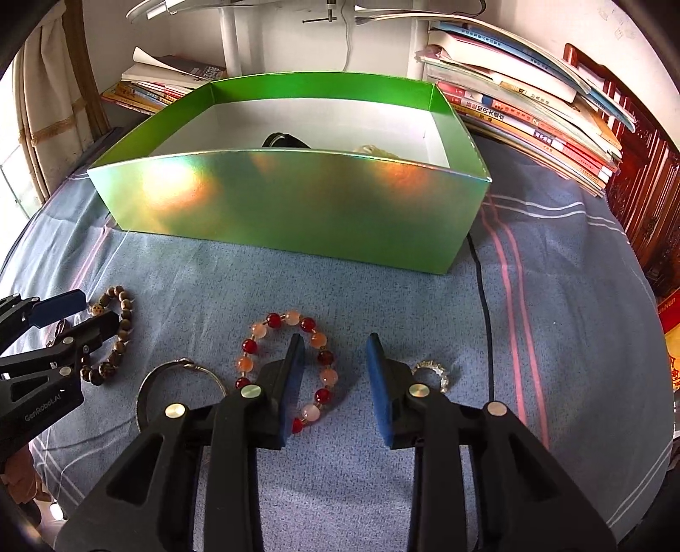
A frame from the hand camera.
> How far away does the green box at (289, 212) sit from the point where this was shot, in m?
Roughly 0.134 meters.
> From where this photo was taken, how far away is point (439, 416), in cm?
Looks like 6.3 centimeters.
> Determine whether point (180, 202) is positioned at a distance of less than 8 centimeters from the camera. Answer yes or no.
no
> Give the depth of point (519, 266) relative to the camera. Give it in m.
About 0.153 meters.
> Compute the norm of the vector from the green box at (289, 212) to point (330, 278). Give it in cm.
4.5 centimeters
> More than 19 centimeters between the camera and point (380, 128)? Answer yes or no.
yes
